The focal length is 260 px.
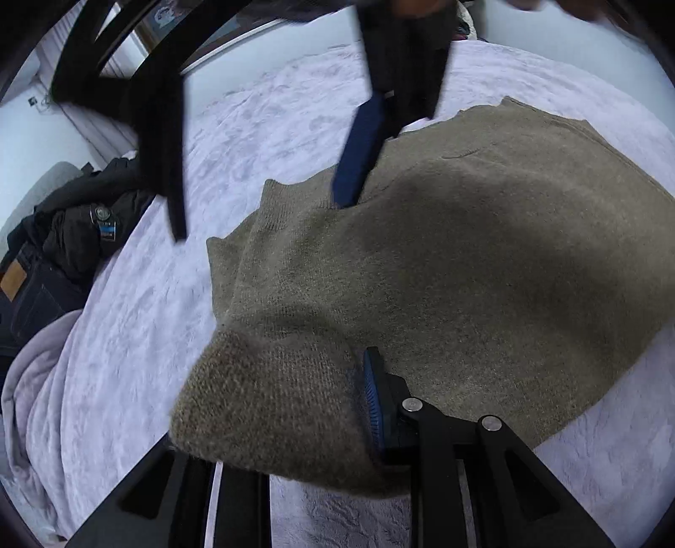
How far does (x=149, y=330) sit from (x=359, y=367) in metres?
0.259

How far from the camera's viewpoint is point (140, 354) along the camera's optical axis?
0.228 meters

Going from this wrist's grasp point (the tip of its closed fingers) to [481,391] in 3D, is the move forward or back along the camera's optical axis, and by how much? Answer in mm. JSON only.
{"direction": "back", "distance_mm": 25}

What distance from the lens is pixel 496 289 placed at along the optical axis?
131 mm

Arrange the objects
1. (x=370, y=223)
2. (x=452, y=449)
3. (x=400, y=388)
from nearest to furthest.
(x=452, y=449)
(x=400, y=388)
(x=370, y=223)

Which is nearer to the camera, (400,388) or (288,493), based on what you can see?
(400,388)

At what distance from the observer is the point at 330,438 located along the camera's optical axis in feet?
0.239

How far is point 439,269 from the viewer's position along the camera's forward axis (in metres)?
0.147

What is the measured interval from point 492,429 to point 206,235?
1.061ft

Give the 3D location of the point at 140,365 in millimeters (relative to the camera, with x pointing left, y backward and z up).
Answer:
(224, -221, -88)

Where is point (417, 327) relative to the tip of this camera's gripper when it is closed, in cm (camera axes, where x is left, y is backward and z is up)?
(-4.2, -0.5, 1.3)

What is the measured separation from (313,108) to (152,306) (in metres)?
0.415

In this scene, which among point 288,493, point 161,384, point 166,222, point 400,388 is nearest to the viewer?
point 400,388

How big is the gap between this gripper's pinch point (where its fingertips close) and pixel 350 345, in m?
0.009

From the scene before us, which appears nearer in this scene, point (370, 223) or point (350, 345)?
point (350, 345)

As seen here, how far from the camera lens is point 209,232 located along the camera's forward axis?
0.932ft

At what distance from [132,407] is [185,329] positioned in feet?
0.397

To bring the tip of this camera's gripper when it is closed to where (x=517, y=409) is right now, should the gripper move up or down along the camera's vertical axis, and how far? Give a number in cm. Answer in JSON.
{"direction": "down", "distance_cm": 2.4}

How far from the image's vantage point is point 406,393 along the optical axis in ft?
0.286

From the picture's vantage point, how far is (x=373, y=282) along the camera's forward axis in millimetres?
152

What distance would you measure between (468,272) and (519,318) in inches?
1.64

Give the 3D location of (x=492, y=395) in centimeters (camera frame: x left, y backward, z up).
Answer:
(-7.4, -10.2, -5.2)

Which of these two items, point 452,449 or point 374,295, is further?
point 374,295

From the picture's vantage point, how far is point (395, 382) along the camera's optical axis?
9.4 cm

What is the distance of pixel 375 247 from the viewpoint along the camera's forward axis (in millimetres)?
161

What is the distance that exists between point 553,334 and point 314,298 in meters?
0.141

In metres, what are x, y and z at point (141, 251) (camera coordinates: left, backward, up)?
(0.338, -0.348, 0.061)
